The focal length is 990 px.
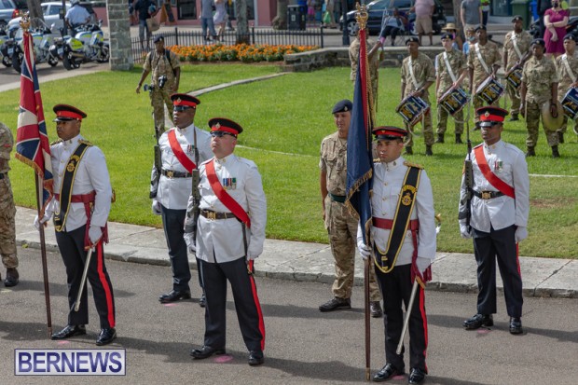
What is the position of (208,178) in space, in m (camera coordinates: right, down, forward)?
(-0.68, -0.12, 8.41)

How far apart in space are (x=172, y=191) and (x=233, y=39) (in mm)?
29574

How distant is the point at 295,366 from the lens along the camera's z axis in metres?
8.24

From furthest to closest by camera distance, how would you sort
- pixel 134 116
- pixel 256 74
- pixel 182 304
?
pixel 256 74 > pixel 134 116 > pixel 182 304

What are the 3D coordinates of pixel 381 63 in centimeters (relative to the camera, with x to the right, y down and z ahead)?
(265, -368, 2842)

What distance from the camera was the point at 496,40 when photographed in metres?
32.6

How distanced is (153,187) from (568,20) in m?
17.1

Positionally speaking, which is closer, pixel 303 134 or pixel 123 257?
pixel 123 257

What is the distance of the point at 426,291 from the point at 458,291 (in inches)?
12.8

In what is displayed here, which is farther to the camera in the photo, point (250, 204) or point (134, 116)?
point (134, 116)

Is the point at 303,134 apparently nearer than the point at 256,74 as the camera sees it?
Yes

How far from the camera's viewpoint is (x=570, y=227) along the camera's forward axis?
11961 millimetres

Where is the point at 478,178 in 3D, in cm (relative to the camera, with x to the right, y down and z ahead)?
(171, -13, 898)

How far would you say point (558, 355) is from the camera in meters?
8.23

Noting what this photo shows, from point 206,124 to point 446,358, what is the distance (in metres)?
12.4

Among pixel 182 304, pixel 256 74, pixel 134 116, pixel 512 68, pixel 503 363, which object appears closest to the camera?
pixel 503 363

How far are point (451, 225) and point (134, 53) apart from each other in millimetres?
21861

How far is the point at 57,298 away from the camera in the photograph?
10.4 metres

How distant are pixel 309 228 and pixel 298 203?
4.29 ft

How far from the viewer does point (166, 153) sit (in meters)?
10.1

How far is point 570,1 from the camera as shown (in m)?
30.8

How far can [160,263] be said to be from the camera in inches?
458

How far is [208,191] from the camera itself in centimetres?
839
